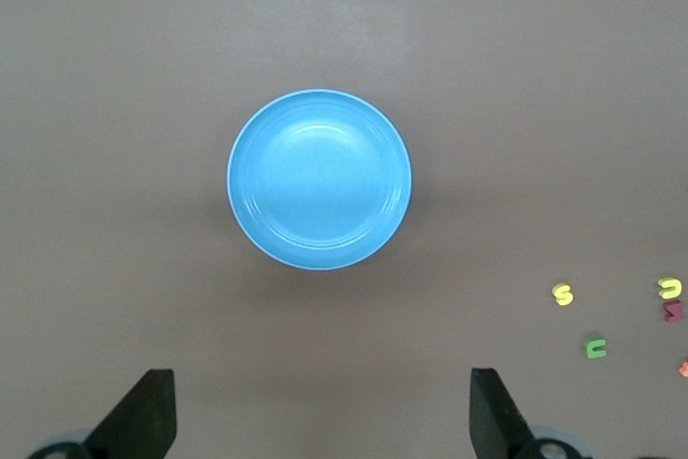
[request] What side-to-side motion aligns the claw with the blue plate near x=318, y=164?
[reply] 31mm to the left
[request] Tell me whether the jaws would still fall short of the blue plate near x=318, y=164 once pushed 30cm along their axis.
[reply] yes
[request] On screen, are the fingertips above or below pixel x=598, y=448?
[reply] above
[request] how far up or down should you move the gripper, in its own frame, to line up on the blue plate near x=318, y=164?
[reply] 56mm up
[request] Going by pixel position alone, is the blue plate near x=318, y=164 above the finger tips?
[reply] yes
